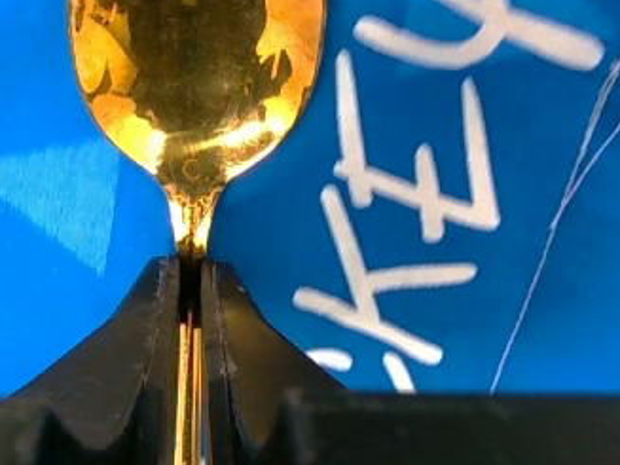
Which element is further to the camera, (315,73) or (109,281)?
(109,281)

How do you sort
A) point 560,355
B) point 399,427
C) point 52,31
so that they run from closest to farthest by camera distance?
point 399,427
point 52,31
point 560,355

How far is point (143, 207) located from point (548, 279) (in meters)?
0.078

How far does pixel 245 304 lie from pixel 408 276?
1.70 inches

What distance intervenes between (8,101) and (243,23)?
0.058 meters

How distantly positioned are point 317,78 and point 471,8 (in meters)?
0.028

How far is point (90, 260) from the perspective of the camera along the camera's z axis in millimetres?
155

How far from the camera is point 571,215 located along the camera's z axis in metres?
0.141

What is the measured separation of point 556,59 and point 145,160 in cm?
7.0

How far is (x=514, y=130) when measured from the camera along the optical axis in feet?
0.442

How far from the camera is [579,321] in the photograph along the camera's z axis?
15.1 centimetres

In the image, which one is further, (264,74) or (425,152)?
(425,152)

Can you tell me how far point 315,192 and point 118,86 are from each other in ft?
0.148

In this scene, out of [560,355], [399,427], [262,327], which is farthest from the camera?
[560,355]

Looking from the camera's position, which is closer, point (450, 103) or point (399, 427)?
point (399, 427)

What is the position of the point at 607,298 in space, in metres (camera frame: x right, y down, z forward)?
(0.054, 0.012, 0.148)

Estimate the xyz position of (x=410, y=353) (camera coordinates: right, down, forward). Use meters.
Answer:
(0.020, 0.024, 0.157)

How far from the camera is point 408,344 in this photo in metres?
0.156

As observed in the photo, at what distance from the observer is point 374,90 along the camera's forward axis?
13.3 cm

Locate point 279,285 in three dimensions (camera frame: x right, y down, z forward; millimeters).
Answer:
(-6, 11, 153)

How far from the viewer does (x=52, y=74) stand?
13.7 centimetres

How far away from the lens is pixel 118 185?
147 millimetres

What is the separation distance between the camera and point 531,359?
0.511ft
